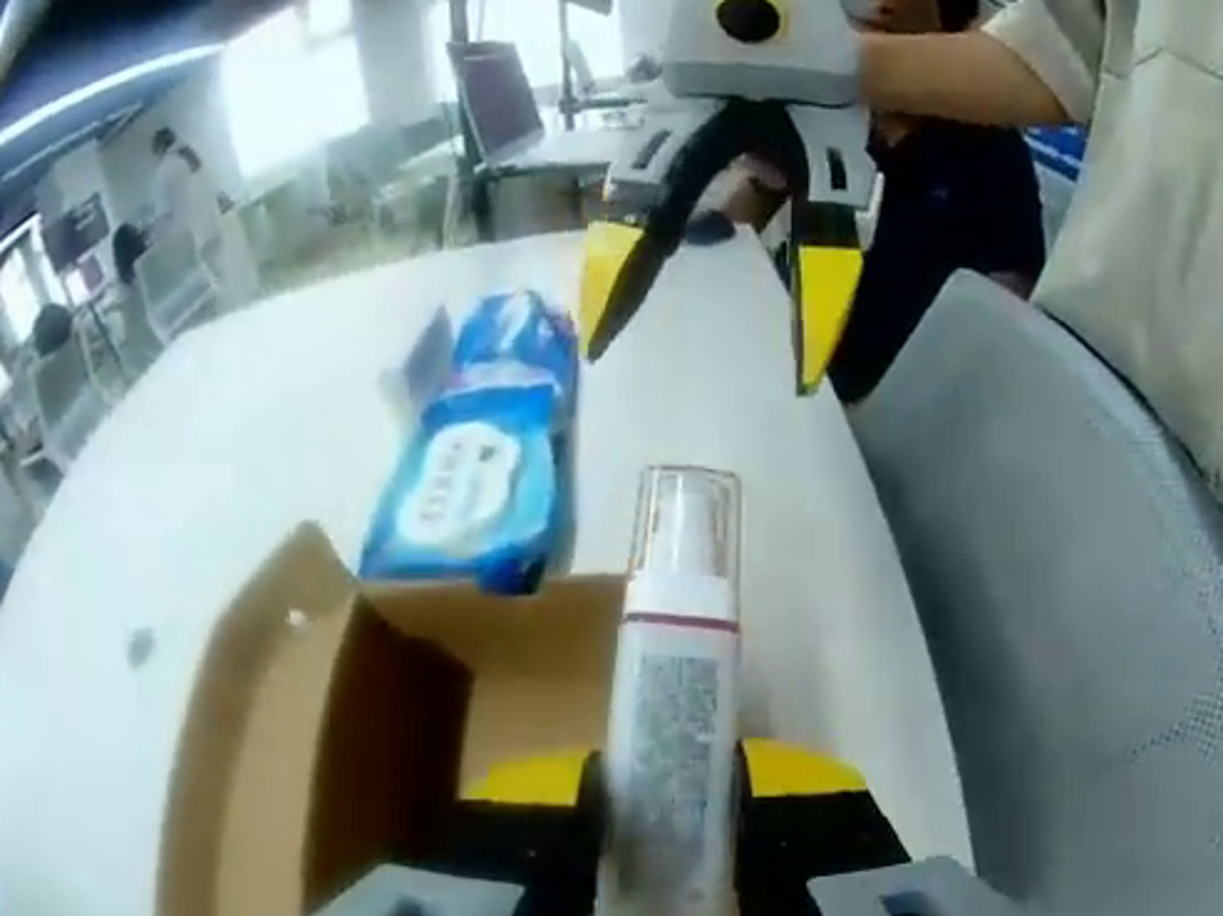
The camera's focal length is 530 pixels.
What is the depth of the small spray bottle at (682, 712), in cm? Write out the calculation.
Actual span: about 2.6 cm
Edge pixels: (611, 710), (735, 715)
Apparent span = sqrt((735 - 611)^2 + (715 - 710)^2) = 124 px
Depth = focal length * actual span / apparent span = 530 * 2.6 / 124 = 11.1 cm
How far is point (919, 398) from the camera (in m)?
0.344
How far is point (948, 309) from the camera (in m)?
0.311
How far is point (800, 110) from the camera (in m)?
0.155
